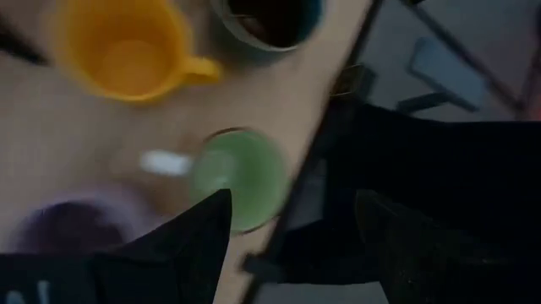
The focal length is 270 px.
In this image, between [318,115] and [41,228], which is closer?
[41,228]

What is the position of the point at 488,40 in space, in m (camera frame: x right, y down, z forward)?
(1.463, -0.771, 1.835)

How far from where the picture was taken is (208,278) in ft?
0.259

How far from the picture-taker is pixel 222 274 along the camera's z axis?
334mm

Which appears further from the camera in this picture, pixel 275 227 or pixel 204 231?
pixel 275 227

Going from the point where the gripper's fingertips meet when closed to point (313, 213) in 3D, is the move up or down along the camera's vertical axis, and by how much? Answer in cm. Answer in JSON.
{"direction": "down", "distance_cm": 6.3}

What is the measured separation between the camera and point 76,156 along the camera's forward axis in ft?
0.896

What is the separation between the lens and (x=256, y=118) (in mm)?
342

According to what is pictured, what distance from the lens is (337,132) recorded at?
1.180 feet

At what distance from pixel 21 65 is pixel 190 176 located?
0.658 feet

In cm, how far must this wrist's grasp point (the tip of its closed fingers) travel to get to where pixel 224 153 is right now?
13.8

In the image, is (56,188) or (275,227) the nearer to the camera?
(56,188)

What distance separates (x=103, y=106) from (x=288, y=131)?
8.35 inches

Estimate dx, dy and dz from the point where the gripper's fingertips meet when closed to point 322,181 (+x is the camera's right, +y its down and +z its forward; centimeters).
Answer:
(6.0, 1.8, 27.4)

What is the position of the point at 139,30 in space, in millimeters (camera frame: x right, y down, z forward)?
(-129, -120, 264)

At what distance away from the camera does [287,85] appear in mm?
357

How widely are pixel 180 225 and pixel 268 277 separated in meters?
0.313

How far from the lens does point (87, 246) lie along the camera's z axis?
7.97 inches

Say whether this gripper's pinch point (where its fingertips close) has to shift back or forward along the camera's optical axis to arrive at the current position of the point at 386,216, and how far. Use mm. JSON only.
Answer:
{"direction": "back", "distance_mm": 27}

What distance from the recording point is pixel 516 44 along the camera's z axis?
1958 mm

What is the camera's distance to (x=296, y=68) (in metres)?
0.361

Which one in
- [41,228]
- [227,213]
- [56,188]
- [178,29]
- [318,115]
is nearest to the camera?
[227,213]

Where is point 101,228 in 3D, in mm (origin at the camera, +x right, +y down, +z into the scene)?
(-128, 56, 204)

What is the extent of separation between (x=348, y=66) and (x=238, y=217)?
0.904ft

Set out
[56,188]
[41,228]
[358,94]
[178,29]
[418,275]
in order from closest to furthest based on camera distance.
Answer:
[418,275], [41,228], [178,29], [56,188], [358,94]

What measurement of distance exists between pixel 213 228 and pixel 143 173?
0.811ft

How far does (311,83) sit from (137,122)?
221 mm
